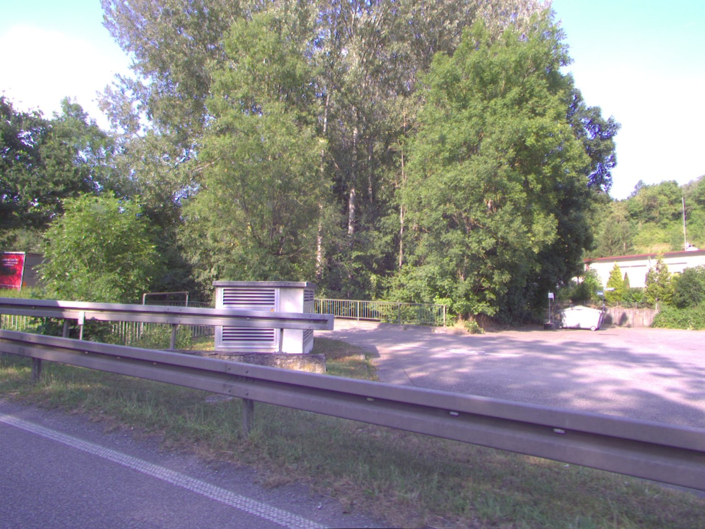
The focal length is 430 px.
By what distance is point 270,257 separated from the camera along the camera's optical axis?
41.6ft

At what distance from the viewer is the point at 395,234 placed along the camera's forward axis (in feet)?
102

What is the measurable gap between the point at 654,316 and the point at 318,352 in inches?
1579

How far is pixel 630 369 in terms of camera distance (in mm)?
11261

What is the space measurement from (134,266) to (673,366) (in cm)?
1745

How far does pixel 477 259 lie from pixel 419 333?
209 inches

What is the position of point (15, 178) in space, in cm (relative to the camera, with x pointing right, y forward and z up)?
(-1585, 2099, 390)

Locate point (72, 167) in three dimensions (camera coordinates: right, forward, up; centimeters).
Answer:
(-1410, 2240, 471)

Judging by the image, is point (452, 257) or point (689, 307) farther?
point (689, 307)

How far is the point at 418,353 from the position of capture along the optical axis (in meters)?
13.6

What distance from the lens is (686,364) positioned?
1217 cm

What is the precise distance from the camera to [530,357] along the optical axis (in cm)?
1309

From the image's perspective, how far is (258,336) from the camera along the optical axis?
9919 millimetres

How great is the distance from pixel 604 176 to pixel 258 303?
1032 inches

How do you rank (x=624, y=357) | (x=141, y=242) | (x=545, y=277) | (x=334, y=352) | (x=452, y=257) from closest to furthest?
(x=334, y=352), (x=624, y=357), (x=141, y=242), (x=452, y=257), (x=545, y=277)

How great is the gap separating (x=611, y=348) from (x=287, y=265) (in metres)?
12.1

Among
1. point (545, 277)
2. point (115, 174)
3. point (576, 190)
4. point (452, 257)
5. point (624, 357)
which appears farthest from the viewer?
point (115, 174)

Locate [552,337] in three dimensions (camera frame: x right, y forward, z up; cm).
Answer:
(924, 1960, -326)

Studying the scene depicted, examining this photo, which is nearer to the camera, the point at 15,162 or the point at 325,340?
the point at 325,340

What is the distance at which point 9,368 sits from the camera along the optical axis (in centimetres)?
688

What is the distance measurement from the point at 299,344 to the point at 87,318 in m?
4.18

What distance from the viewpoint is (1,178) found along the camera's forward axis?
2138 centimetres

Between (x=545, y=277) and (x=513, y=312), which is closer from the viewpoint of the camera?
(x=513, y=312)
